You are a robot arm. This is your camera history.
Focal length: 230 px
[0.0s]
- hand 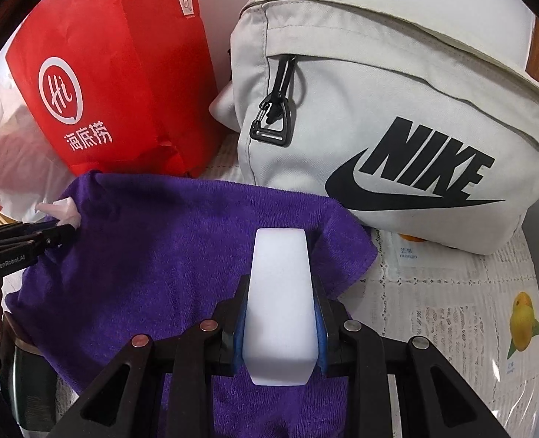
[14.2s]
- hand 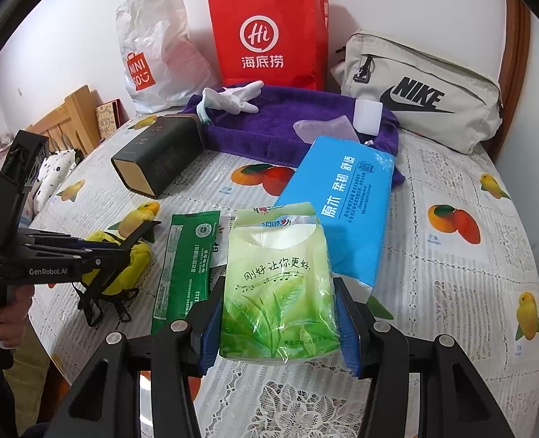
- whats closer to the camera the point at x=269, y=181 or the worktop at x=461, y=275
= worktop at x=461, y=275
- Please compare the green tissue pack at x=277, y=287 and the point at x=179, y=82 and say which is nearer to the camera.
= green tissue pack at x=277, y=287
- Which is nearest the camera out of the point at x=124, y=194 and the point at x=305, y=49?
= point at x=124, y=194
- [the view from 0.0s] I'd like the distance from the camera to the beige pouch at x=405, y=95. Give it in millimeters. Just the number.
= 103
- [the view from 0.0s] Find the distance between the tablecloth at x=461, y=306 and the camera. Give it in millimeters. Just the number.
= 130
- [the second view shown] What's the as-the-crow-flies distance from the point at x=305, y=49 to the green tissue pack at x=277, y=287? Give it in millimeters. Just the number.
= 439
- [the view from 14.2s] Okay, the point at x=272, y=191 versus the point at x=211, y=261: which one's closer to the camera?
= point at x=211, y=261
